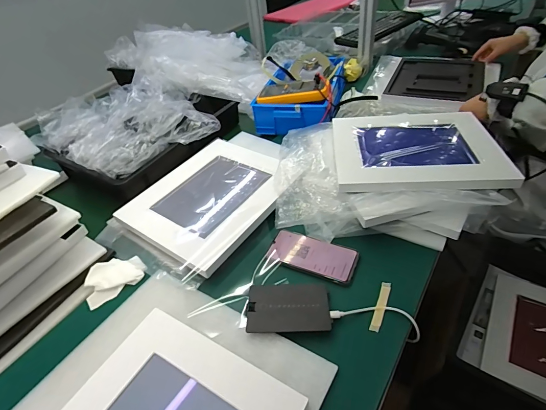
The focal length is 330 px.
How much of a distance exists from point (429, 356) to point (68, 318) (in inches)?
28.53

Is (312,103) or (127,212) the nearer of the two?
(127,212)

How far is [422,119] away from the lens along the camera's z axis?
29.22 inches

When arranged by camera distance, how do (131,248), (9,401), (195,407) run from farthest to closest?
(131,248)
(9,401)
(195,407)

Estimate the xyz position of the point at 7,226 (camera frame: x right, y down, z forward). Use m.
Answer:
(-0.359, 0.029, 0.451)

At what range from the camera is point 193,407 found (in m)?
0.384

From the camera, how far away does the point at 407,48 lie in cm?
122.7

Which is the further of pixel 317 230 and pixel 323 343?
pixel 317 230

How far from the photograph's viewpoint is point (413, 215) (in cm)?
56.6

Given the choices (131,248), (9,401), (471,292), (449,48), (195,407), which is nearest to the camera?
(195,407)

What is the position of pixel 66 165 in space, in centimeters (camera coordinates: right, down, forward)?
(-49.9, -9.5, 80.5)

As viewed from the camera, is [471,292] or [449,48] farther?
[449,48]

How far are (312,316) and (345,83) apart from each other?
2.594ft

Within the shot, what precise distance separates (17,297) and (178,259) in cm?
24.6

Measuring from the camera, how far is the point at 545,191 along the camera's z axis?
81.6 cm

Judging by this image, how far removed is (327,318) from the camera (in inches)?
18.10

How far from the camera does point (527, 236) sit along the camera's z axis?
2.924 ft

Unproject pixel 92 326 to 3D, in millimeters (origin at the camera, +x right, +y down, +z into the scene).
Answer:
(-272, 183, 502)

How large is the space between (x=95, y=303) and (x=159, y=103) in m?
0.492

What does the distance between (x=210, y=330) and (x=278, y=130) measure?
534 millimetres

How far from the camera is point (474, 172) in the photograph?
561mm

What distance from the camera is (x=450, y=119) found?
724 millimetres

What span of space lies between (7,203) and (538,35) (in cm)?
133.0
